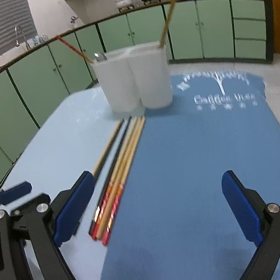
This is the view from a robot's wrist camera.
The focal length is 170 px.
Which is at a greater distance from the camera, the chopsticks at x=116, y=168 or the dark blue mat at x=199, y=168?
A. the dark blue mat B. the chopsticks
B.

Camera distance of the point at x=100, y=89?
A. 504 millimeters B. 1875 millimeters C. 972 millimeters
A.

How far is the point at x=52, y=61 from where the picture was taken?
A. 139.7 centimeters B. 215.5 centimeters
A.

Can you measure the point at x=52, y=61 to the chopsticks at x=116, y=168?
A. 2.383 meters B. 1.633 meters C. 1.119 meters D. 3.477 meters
B.

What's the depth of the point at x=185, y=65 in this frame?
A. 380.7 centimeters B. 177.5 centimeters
B.

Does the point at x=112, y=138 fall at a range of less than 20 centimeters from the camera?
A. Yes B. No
B.

